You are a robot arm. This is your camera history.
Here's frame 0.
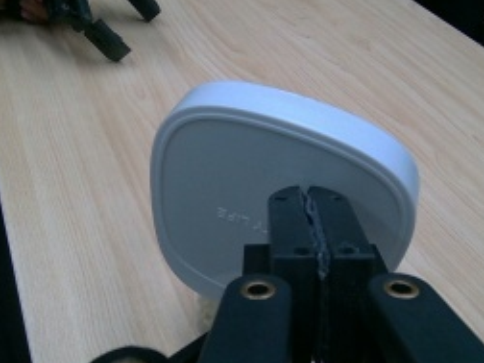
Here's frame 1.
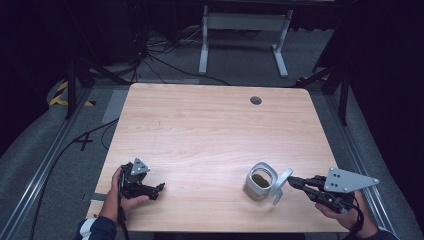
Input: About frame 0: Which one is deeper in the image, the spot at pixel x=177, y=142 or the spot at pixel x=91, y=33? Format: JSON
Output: {"result": "spot at pixel x=91, y=33"}
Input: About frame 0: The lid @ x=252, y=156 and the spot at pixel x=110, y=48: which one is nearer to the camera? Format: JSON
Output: {"result": "lid @ x=252, y=156"}
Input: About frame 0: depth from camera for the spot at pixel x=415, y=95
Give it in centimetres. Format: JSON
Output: {"result_cm": 46.5}
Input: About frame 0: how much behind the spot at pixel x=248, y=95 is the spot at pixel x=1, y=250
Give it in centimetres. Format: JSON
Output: {"result_cm": 21.0}
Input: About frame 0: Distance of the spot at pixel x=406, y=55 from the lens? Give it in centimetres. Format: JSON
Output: {"result_cm": 52.9}
